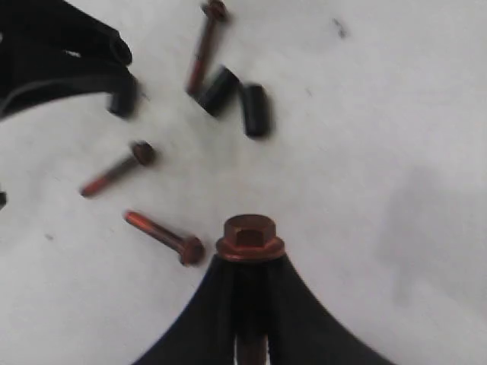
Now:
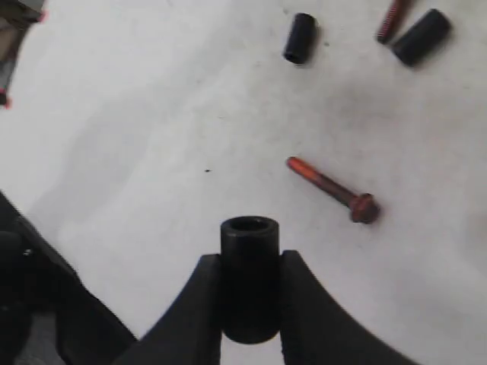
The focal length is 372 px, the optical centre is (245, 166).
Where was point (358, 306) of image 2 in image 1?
hidden
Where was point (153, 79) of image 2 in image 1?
out of view
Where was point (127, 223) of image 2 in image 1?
out of view
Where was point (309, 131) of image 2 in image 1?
[141, 183]
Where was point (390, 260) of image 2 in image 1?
hidden
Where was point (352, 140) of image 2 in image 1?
[179, 186]
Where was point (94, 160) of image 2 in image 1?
out of view
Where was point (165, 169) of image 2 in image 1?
[4, 241]
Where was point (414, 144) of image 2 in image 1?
[226, 185]
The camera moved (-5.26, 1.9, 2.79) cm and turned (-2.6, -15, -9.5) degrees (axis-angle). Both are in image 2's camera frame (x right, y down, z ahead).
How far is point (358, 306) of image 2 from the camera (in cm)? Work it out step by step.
In image 1: hidden, so can't triangulate
Depth: about 23.4 cm
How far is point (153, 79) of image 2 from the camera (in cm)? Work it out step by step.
In image 1: out of view, so can't triangulate
Depth: about 41.1 cm
